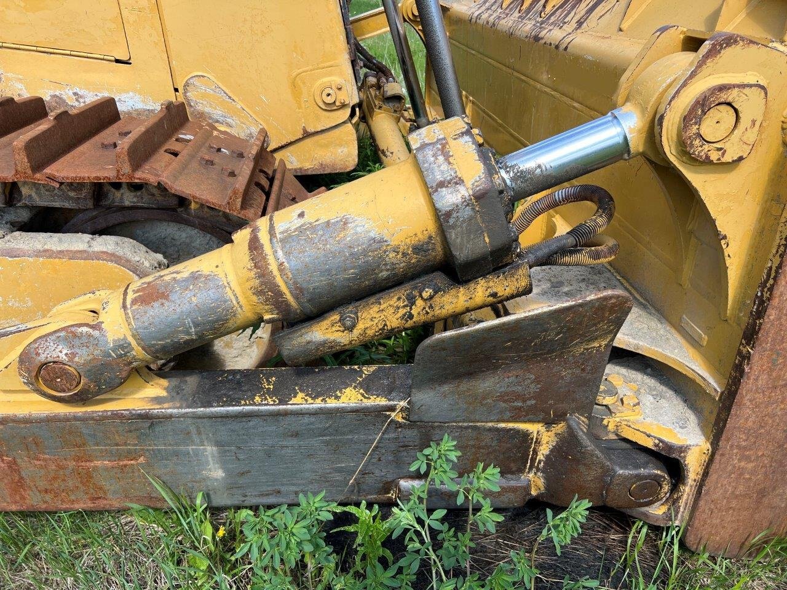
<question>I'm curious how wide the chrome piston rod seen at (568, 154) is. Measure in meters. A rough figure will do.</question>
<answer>0.1m</answer>
